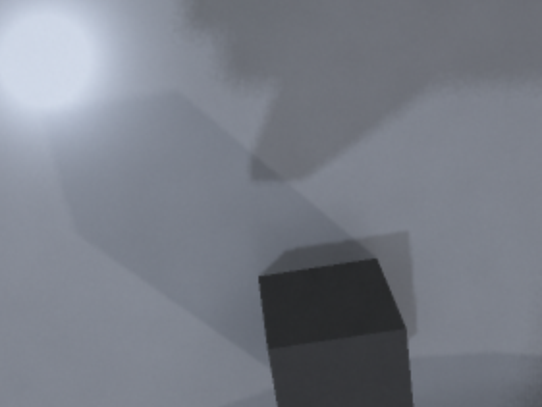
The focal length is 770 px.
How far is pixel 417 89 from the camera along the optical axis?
0.17m

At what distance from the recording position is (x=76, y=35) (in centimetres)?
15.4

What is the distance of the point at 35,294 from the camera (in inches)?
7.08

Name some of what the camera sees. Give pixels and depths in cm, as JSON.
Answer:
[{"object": "cube", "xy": [338, 357], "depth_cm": 16.0}]

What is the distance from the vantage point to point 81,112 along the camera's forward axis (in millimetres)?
161

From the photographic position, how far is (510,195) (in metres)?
0.18

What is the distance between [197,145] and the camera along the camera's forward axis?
16.7 centimetres

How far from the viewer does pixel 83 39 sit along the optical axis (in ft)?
0.51

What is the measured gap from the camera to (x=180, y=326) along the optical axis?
0.613ft
